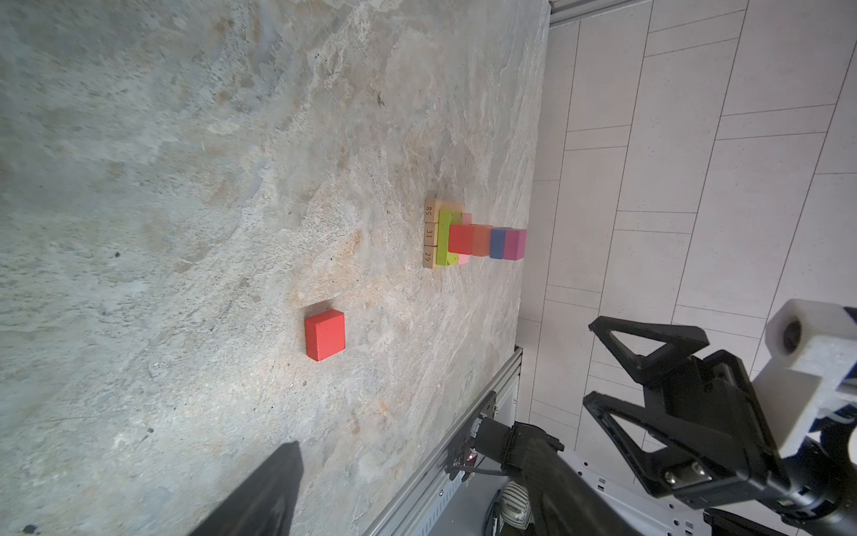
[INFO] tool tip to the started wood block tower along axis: 26.8 cm.
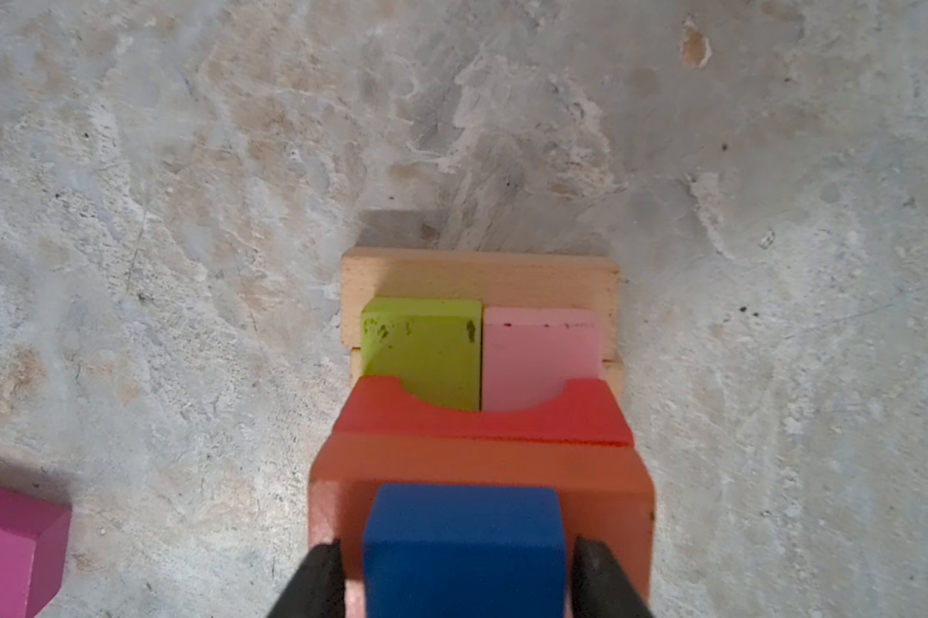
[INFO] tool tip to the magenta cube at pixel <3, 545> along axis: 5.8 cm.
